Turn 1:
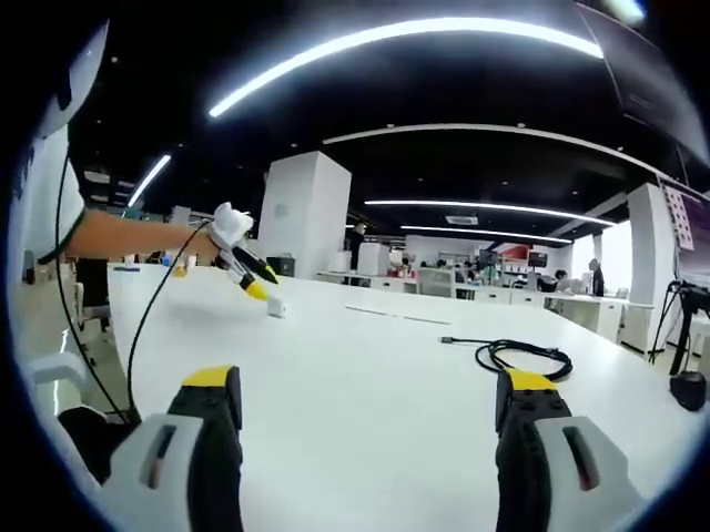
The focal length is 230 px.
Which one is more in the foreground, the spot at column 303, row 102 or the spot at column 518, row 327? The spot at column 518, row 327.
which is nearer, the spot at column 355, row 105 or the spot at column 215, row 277 The spot at column 215, row 277.
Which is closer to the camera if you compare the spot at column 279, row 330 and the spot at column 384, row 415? The spot at column 384, row 415.
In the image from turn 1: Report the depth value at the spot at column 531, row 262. ~452.8 cm.
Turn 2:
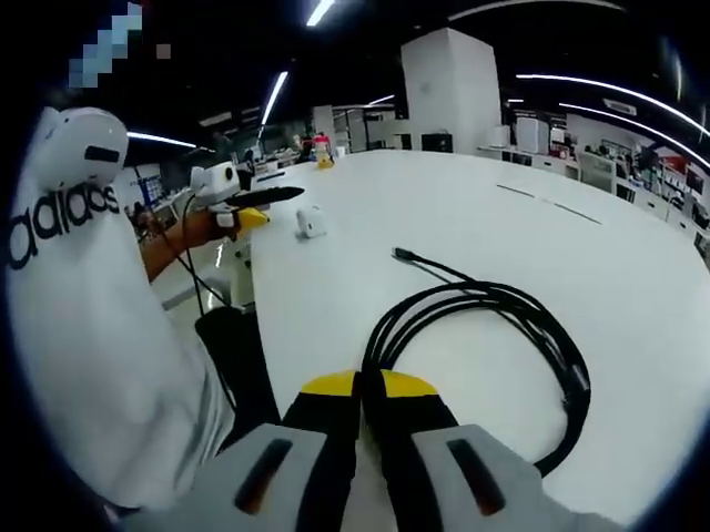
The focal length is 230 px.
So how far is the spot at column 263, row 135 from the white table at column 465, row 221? ~672.2 cm.
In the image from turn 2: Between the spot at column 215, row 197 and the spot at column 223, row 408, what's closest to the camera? The spot at column 223, row 408.
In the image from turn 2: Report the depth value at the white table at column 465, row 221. ~32.9 cm.
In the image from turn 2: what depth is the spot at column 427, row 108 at ~277.3 cm.
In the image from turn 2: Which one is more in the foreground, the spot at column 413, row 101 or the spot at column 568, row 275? The spot at column 568, row 275.
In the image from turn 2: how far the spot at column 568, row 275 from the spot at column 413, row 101 ~384.2 cm.
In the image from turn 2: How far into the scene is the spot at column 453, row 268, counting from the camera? ~22.8 cm.
